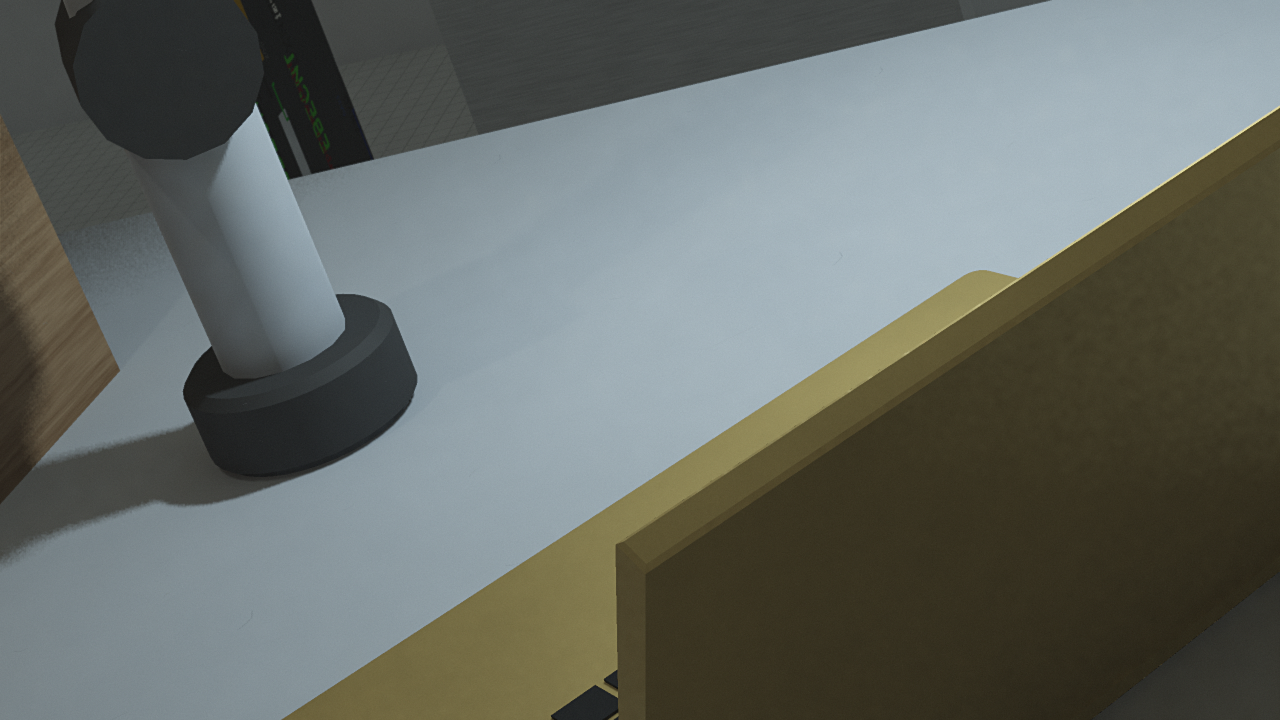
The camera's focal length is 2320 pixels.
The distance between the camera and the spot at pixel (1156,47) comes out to 0.973 m.
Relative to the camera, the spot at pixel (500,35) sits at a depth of 2.242 m.
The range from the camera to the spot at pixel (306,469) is 0.871 m.
